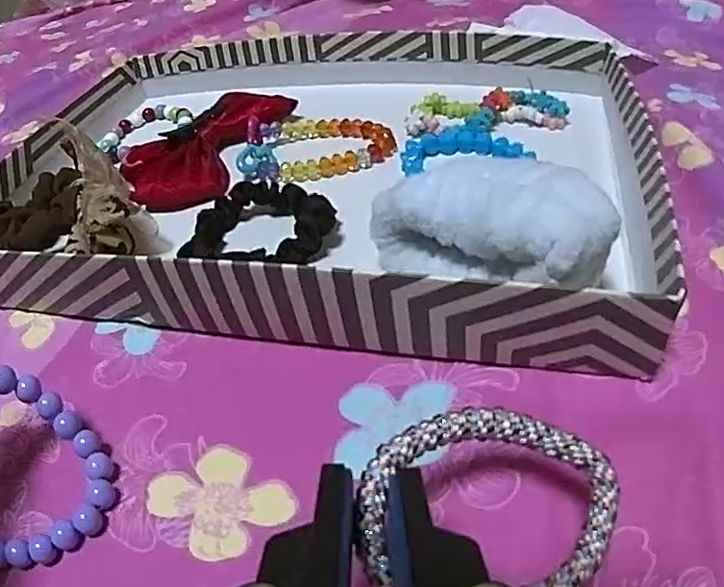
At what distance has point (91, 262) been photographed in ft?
0.654

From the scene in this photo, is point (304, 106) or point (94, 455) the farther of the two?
point (304, 106)

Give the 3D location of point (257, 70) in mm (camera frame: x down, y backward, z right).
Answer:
(-152, -376, -70)

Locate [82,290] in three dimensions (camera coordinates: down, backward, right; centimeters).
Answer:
(-0.2, -21.4, -11.0)

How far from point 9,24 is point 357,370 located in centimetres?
96.3

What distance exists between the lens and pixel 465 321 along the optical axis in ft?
0.572

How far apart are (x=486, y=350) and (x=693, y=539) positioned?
8.7cm

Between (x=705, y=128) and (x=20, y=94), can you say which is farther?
(x=20, y=94)

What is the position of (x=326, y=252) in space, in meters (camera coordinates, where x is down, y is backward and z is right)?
(-0.017, -0.241, -0.015)

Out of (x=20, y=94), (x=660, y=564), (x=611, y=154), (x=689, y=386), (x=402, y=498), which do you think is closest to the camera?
(x=402, y=498)

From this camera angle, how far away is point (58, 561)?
0.489 feet

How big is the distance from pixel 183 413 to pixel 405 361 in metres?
0.077

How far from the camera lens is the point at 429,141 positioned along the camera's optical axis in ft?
0.936

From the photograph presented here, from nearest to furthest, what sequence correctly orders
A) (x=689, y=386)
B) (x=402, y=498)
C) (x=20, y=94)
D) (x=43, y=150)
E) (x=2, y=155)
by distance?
1. (x=402, y=498)
2. (x=689, y=386)
3. (x=43, y=150)
4. (x=2, y=155)
5. (x=20, y=94)

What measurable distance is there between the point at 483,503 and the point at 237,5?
58.0 cm

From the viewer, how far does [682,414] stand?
0.163m

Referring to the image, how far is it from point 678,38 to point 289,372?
434 mm

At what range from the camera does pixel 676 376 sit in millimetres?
175

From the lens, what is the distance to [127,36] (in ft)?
1.939

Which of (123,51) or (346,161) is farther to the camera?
(123,51)

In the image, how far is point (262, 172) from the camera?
291 millimetres

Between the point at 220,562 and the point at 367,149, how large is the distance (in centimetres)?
20.9

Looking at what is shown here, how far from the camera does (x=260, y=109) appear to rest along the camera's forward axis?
1.073ft
